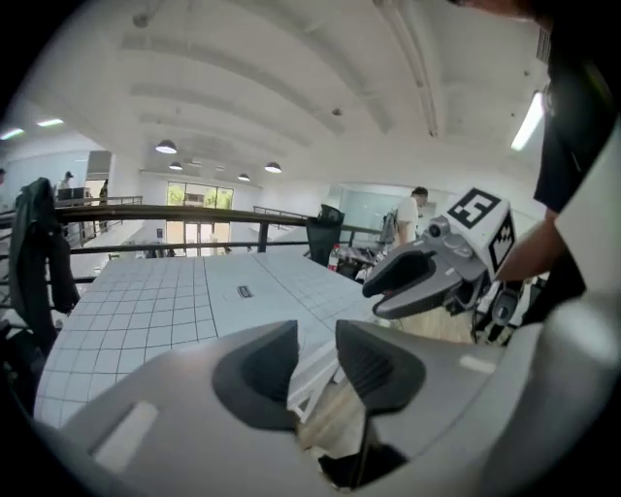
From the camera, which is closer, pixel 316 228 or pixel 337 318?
pixel 337 318

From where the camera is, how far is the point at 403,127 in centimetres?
245.2

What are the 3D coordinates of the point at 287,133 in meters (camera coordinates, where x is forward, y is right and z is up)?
(3.588, -0.746, 3.367)

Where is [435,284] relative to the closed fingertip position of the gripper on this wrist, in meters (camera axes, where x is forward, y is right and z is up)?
(0.015, 0.120, 0.015)

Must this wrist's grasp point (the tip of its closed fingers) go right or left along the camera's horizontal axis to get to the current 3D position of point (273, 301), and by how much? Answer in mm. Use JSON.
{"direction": "left", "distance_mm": 152}

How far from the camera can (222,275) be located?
22.89 inches

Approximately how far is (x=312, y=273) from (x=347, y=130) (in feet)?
13.610

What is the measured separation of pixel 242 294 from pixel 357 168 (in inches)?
158.70

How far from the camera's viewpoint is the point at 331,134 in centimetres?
350.0

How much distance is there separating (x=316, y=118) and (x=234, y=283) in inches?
163.01

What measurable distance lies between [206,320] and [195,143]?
569.5 cm

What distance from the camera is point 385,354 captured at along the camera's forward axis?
0.180 ft

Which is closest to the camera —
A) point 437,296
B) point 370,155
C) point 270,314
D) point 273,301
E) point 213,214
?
point 437,296

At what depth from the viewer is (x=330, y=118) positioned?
2.865 metres

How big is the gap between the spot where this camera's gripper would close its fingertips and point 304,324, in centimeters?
35.5

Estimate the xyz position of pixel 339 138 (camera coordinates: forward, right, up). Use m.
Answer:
(3.604, 0.743, 3.192)

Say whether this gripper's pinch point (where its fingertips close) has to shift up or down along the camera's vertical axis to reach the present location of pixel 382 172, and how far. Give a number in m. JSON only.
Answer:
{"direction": "up", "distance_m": 1.913}

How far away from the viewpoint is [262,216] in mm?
1010

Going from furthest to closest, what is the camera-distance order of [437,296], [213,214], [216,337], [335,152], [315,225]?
[335,152] > [315,225] > [213,214] > [216,337] > [437,296]

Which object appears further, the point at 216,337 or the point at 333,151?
the point at 333,151

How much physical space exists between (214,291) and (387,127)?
4279mm

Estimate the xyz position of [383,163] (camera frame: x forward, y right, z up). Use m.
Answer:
(3.062, 1.709, 2.073)

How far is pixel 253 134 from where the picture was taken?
3.546m

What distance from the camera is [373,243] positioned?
1607 millimetres

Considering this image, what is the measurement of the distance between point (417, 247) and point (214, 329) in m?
0.475

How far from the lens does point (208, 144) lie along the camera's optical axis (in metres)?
3.464

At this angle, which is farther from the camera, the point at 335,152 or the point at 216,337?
the point at 335,152
